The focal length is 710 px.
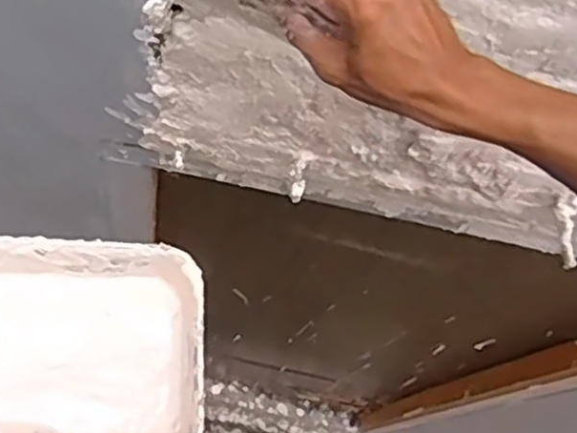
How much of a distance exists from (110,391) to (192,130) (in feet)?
1.203

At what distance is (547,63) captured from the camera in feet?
1.900

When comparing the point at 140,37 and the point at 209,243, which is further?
the point at 209,243

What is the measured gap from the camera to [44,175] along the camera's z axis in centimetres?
89.0

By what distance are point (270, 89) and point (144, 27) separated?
12.6 centimetres

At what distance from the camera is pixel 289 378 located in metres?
2.451

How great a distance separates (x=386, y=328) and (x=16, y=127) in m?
1.077

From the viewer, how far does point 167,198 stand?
114.7 cm

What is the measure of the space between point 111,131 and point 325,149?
9.13 inches

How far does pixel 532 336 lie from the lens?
1.484 meters

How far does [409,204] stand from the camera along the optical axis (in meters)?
0.823

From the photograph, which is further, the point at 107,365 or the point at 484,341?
the point at 484,341

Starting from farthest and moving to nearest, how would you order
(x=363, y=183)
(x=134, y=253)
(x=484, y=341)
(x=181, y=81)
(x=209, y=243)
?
1. (x=484, y=341)
2. (x=209, y=243)
3. (x=363, y=183)
4. (x=181, y=81)
5. (x=134, y=253)

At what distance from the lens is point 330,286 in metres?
1.457

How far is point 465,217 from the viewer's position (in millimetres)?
836

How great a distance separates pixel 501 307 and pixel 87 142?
35.31 inches

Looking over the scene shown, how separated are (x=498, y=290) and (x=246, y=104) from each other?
798 mm

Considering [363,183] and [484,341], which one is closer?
[363,183]

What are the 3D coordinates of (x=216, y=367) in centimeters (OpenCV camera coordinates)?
(-27.2, 56.1, 263.6)

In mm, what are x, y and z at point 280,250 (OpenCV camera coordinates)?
(-17, 61, 1290)

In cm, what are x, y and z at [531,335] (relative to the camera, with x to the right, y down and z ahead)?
(46.1, 23.0, 148.3)

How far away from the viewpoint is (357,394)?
2.411 meters

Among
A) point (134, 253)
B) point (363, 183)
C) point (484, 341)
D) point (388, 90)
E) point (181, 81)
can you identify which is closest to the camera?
point (134, 253)
